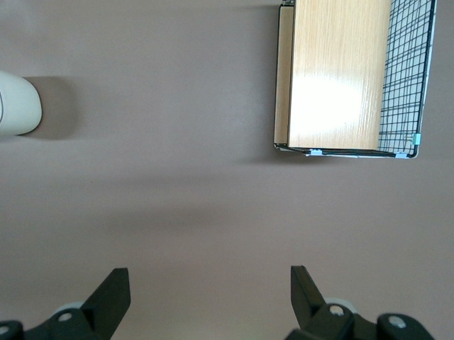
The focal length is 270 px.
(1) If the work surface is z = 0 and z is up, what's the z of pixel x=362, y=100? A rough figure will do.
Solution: 0.15 m
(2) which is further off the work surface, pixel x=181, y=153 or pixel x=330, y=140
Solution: pixel x=330, y=140
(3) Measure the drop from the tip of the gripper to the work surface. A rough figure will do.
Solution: 0.48 m
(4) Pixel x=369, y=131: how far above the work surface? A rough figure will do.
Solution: 0.15 m
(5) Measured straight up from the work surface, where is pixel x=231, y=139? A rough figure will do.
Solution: 0.00 m
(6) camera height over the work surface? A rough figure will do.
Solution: 0.62 m
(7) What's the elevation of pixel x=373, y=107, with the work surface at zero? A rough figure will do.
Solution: 0.15 m
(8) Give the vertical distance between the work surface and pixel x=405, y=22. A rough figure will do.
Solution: 0.19 m
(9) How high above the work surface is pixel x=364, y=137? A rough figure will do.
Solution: 0.15 m
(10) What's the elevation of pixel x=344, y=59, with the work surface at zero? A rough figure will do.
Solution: 0.15 m
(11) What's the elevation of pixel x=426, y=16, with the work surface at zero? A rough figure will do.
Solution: 0.23 m
